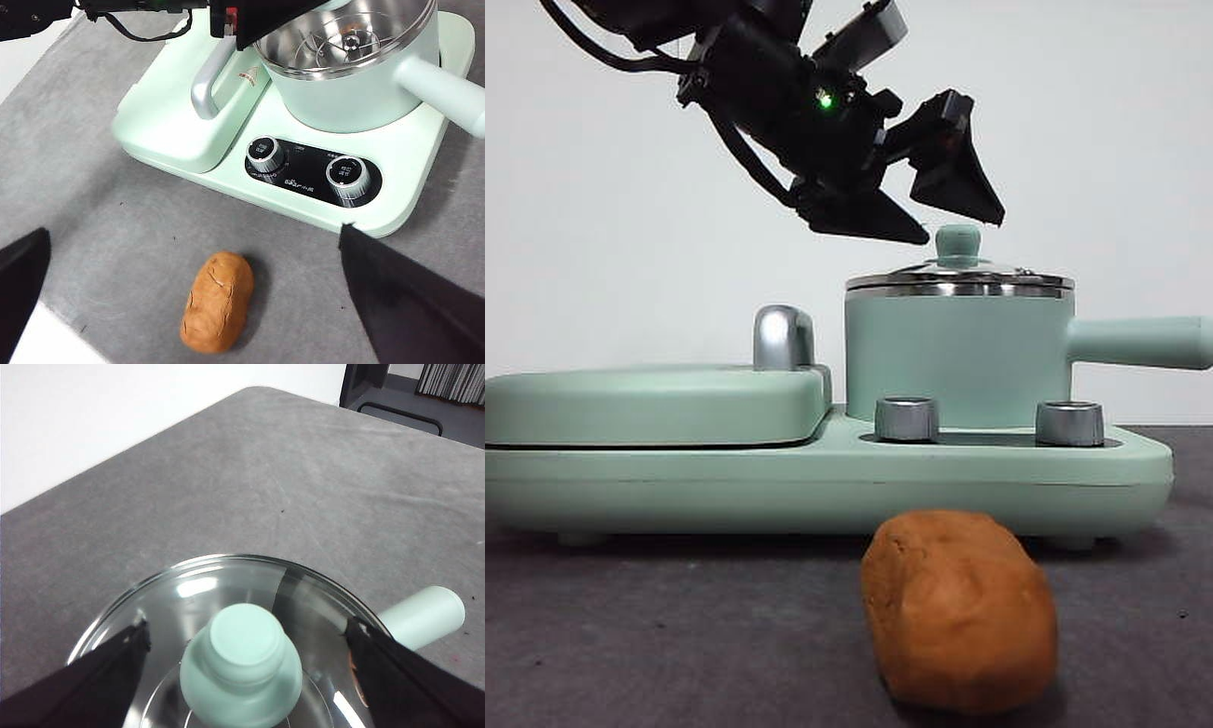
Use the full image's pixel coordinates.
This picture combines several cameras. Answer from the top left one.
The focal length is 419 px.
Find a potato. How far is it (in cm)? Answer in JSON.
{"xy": [216, 301], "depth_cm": 37.3}
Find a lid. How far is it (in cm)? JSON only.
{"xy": [345, 1], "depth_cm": 34.6}
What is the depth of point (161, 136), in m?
0.472
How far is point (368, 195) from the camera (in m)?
0.351
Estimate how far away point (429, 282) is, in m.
0.088
